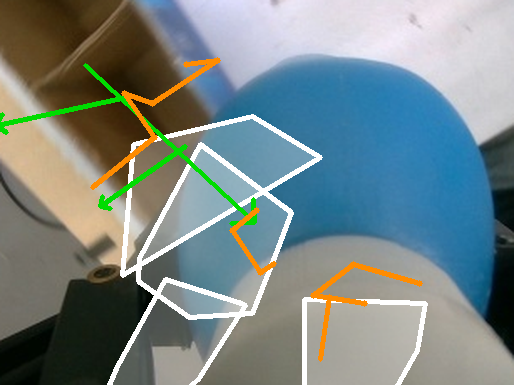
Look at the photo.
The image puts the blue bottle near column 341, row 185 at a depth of 7.6 centimetres.
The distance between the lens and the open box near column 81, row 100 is 30.0 centimetres.
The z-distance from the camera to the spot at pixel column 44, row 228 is 122.7 centimetres.
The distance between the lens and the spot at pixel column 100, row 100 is 32.8 centimetres.
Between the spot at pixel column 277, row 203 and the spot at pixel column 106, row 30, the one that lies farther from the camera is the spot at pixel column 106, row 30.
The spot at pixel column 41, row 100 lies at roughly 25.7 centimetres from the camera.
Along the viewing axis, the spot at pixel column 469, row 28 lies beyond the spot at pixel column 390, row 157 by 28.8 centimetres.
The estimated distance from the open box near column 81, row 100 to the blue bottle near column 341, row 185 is 28.4 centimetres.
